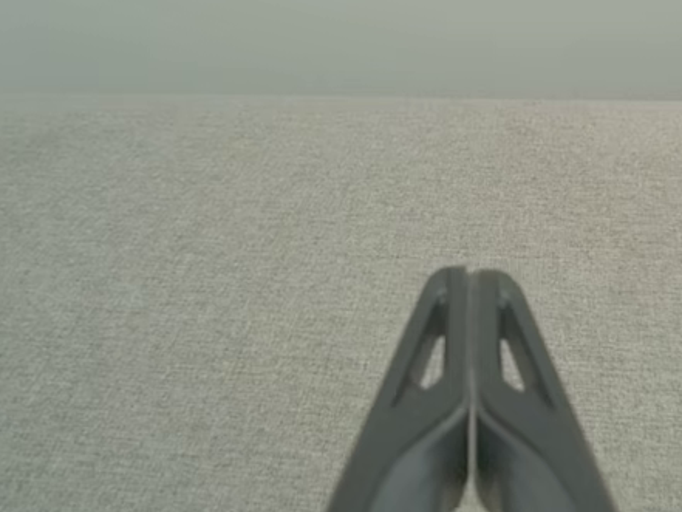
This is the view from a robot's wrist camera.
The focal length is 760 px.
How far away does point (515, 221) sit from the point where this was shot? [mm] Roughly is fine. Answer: 357 millimeters.
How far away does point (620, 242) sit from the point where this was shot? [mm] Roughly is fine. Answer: 336 millimeters.
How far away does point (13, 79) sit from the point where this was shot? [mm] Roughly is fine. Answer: 882 millimeters.
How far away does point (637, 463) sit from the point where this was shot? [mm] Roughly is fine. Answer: 248 millimeters.
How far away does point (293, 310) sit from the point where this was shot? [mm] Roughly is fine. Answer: 329 millimeters.
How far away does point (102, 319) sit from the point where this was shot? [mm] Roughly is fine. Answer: 342 millimeters.
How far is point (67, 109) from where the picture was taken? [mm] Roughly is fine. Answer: 538 millimeters.
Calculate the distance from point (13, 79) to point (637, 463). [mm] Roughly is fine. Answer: 827 millimeters.
